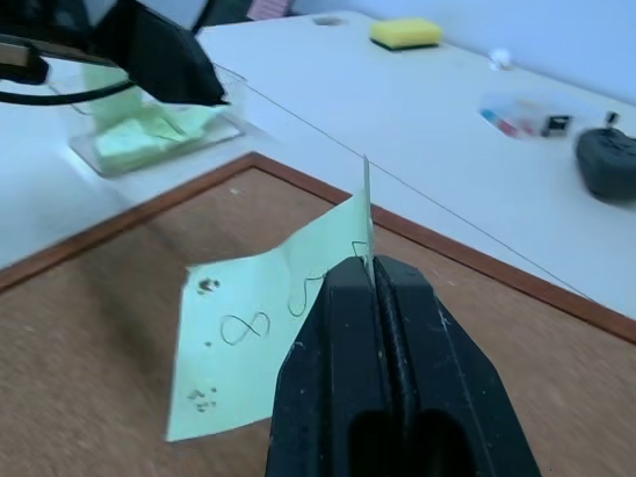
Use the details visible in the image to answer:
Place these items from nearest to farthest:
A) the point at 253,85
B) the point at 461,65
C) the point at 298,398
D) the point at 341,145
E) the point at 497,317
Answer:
the point at 298,398
the point at 497,317
the point at 341,145
the point at 253,85
the point at 461,65

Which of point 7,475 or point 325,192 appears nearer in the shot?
point 7,475

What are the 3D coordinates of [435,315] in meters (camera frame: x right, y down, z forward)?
(0.018, 0.012, 0.071)

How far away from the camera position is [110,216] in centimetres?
32.1

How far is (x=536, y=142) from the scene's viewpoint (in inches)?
18.17

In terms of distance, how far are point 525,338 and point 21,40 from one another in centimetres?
27.1

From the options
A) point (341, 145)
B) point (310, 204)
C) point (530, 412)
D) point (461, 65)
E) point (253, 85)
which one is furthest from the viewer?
point (461, 65)

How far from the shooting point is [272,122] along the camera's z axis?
46.6 centimetres

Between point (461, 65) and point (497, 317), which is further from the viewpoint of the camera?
point (461, 65)

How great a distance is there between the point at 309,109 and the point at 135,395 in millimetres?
368

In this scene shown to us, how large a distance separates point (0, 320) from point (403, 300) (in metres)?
0.238

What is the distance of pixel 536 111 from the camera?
498mm

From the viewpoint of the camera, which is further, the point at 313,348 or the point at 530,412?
the point at 530,412

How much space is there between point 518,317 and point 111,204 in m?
0.281

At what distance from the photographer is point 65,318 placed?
23.5cm

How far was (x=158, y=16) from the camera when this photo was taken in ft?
0.577

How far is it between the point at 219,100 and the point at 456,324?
13.4 centimetres

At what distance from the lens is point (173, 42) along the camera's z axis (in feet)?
0.563

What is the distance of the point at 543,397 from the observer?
0.692 ft

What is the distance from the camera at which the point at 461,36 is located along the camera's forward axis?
73.9 centimetres

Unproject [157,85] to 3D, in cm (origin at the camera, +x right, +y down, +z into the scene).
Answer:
(-6.5, -6.2, 18.4)

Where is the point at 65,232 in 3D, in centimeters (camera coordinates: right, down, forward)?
(-16.7, -0.4, 30.3)

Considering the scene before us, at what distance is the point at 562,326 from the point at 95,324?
24.6 centimetres
